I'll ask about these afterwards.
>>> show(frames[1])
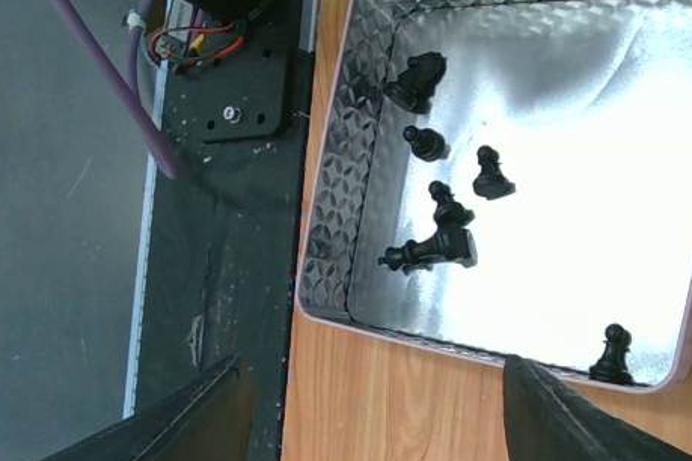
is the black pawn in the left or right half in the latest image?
Right

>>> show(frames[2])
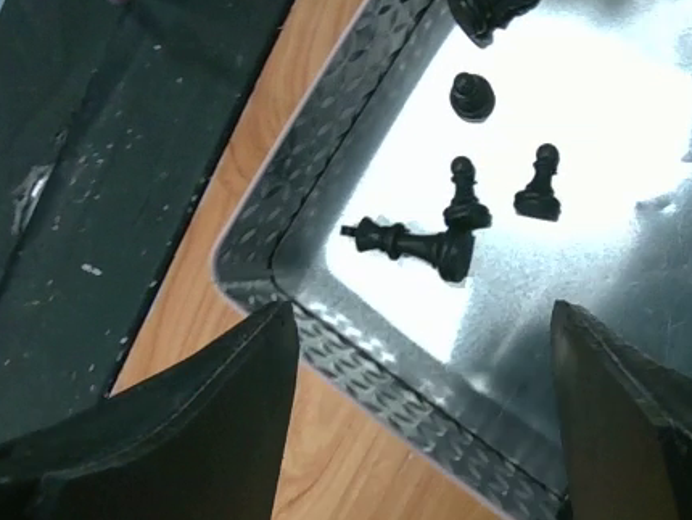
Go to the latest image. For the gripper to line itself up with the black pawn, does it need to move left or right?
Right

